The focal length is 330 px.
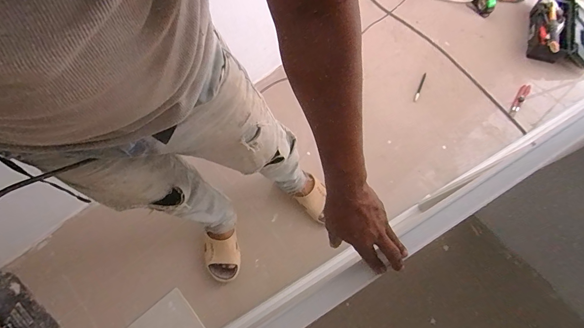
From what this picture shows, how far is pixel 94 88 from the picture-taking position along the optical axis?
0.269 meters

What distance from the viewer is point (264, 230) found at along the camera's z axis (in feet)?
3.666

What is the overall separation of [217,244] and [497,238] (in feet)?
3.005

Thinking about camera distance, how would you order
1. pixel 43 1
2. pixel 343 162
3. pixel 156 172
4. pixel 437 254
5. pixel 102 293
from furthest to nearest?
1. pixel 437 254
2. pixel 102 293
3. pixel 156 172
4. pixel 343 162
5. pixel 43 1

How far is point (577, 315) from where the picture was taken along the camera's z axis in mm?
941

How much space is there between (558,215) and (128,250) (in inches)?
52.75

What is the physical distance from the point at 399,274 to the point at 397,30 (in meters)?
1.000

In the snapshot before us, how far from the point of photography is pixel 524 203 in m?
1.042

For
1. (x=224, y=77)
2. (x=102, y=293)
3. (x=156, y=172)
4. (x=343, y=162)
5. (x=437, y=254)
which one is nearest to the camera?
(x=343, y=162)

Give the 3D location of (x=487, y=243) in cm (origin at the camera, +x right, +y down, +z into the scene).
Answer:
(64.9, 26.5, 109.2)

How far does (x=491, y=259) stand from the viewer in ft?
3.515

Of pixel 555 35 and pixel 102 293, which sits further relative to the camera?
pixel 555 35

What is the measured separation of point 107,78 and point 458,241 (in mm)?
1178

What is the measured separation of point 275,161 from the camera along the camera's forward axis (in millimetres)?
714

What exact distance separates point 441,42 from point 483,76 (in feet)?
0.708

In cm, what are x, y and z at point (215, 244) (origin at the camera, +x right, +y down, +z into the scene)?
(-24.0, 25.2, 102.9)

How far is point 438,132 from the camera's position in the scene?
1279mm

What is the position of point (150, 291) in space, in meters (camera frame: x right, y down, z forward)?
(-0.444, 0.401, 1.032)

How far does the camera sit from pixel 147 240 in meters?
1.097

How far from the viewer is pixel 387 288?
118.3cm

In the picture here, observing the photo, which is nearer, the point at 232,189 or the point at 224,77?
the point at 224,77

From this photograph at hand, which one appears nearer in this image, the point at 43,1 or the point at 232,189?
the point at 43,1
